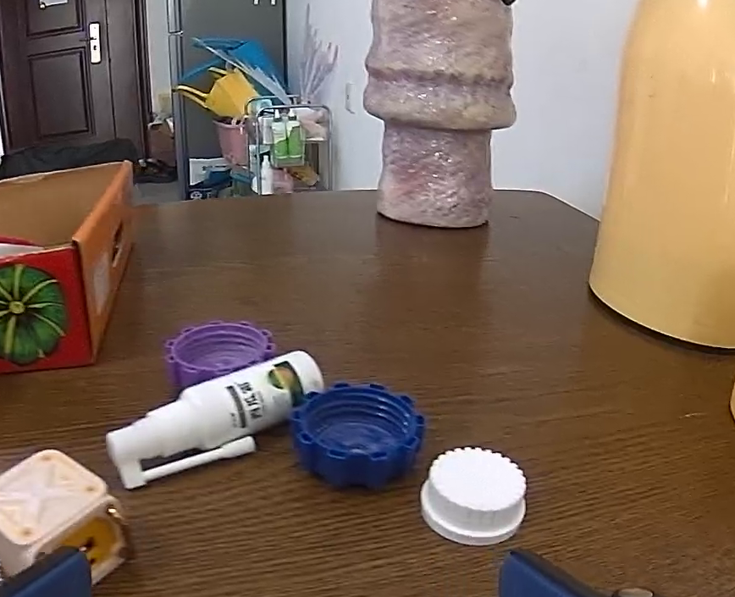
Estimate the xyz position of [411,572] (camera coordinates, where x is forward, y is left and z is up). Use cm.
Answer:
(20.1, -1.6, -9.3)

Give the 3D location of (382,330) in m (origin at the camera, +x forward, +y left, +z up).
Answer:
(0.370, -0.009, -0.019)

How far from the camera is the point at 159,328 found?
362mm

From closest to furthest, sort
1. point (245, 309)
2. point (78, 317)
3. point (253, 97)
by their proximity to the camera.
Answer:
point (78, 317)
point (245, 309)
point (253, 97)

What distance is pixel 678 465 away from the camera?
0.864ft

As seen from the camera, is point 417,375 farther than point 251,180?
No

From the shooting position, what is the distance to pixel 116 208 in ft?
1.303

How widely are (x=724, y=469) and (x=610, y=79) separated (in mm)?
574

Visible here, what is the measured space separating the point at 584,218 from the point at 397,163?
0.220 m

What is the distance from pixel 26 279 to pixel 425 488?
0.723 ft

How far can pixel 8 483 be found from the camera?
0.183 metres

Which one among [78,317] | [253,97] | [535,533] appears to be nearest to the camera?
[535,533]

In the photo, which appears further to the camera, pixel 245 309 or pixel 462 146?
pixel 462 146

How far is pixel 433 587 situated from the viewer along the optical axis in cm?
19.6

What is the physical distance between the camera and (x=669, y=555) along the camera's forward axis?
210mm

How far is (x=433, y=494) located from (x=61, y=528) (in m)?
0.131

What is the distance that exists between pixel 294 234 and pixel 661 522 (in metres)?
0.380

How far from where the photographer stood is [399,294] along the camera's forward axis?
42.0 centimetres

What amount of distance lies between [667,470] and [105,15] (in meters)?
4.760

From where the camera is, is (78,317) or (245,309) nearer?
(78,317)

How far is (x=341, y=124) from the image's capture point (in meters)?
1.965

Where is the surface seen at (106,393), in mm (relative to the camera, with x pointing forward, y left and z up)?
(296, 131, -45)

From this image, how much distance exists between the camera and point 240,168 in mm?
2625
